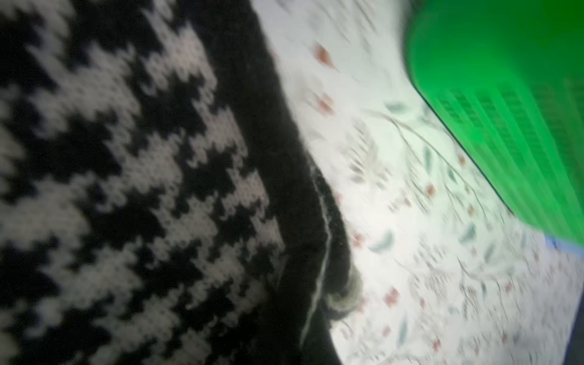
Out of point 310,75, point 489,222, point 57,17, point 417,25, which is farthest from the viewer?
point 489,222

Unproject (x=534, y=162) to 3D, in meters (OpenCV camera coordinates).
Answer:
(0.174, -0.013, 0.146)

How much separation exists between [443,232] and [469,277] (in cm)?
8.0

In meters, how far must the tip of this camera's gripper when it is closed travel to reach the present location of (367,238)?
0.082

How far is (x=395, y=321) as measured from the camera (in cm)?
17.9

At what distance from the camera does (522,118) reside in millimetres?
120

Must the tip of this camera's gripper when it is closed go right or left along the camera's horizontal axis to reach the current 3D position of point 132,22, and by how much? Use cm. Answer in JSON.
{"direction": "left", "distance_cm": 4.9}

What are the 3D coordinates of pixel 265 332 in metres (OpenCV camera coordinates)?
(-0.009, 0.046, 0.067)

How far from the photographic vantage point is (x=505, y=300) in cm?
27.6

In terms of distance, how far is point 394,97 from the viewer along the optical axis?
150 mm

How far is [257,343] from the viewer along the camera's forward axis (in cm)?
6.3

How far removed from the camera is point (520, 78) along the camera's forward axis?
0.100 m

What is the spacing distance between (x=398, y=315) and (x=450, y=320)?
90 mm

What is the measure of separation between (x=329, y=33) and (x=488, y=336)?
382mm

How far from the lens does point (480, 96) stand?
4.86 inches

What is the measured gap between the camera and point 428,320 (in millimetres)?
201

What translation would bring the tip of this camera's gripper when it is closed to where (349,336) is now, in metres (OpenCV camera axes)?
(0.044, 0.060, 0.061)

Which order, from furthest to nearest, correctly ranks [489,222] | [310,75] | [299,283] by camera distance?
[489,222] > [310,75] > [299,283]

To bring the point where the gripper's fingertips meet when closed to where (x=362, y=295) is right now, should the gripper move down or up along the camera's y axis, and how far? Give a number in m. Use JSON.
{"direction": "down", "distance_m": 0.032}

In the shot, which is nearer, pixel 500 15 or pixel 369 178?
pixel 500 15

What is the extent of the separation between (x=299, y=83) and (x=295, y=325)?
0.109m

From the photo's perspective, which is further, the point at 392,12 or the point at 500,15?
the point at 392,12

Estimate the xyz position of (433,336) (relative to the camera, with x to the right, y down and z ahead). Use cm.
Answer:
(14.5, 14.8, 20.8)

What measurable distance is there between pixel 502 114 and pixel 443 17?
0.216 feet

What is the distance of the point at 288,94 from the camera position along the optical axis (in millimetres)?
115

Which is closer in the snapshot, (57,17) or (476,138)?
(57,17)
